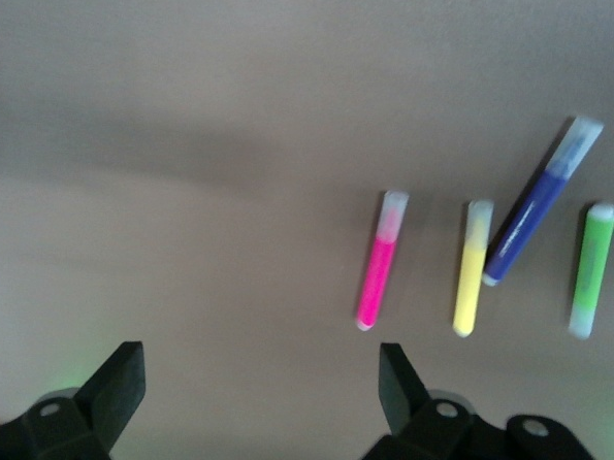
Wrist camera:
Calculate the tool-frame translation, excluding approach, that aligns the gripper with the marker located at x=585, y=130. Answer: Move 18 cm right and 11 cm up.
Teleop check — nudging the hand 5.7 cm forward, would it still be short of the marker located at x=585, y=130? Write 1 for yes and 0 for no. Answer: 1
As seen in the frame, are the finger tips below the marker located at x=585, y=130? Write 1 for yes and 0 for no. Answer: 1.
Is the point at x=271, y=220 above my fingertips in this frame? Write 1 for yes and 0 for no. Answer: 1.
